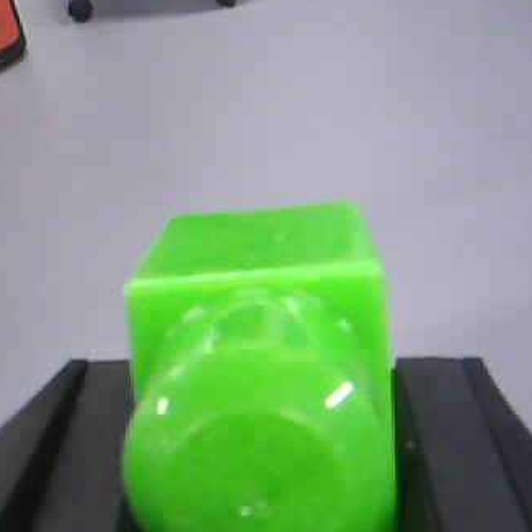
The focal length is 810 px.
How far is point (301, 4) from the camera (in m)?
2.091
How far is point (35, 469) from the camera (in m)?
0.094
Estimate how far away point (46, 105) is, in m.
1.842
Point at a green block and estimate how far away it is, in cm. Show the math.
Position in the image: (260, 475)
Endpoints: (135, 414), (391, 404)
Span in the image = √((391 - 135)² + (414 - 404)²) = 256 px
Actual span ≈ 2.9 cm
Depth = focal length × actual span / span in the image = 810 × 2.9 / 256 = 9.2 cm
